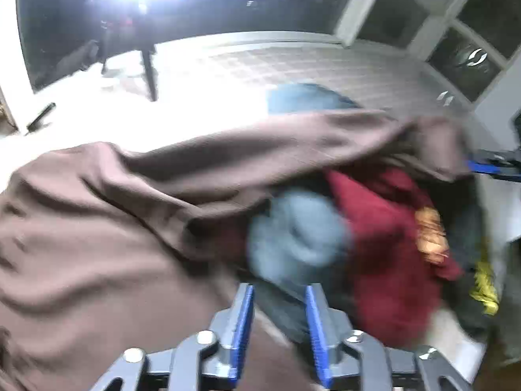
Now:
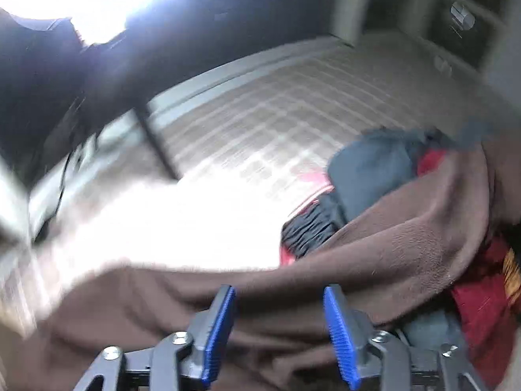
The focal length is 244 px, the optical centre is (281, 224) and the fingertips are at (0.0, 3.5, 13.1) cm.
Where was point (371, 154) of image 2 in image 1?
[301, 93]
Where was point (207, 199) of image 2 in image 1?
[173, 116]
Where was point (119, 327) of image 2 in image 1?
[74, 186]
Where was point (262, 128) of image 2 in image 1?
[237, 82]
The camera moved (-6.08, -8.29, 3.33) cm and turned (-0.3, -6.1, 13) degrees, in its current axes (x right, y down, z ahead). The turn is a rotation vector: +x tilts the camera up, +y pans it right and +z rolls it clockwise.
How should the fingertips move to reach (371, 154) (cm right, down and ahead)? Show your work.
Match in image 1: (301, 93)
Lens distortion: too large to triangulate
Depth ≈ 19.5 cm
Right of the camera ≈ 7.7 cm
Down from the camera ≈ -6.0 cm
Offset = (right, down, depth) - fingertips = (7.7, -6.0, 19.5) - (0.0, 3.5, 13.1) = (7.7, -9.5, 6.4) cm
Would closing now pinch that exact spot? no
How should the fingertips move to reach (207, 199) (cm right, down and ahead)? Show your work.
Match in image 1: (173, 116)
Lens distortion: too large to triangulate
Depth ≈ 25.9 cm
Right of the camera ≈ -8.2 cm
Down from the camera ≈ -2.7 cm
Offset = (right, down, depth) - fingertips = (-8.2, -2.7, 25.9) - (0.0, 3.5, 13.1) = (-8.2, -6.2, 12.8) cm
Would closing now pinch that exact spot? no
